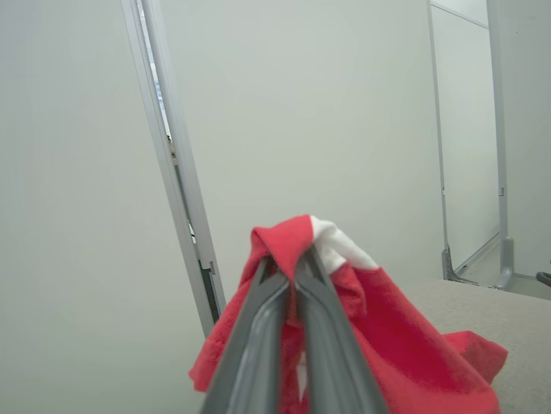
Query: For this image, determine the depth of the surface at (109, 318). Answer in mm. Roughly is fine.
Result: About 597 millimetres.
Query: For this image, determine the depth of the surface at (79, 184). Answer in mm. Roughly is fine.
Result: About 571 millimetres.
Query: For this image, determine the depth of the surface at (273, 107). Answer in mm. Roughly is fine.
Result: About 785 millimetres.
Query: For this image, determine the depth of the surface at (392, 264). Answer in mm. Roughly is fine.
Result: About 1065 millimetres.
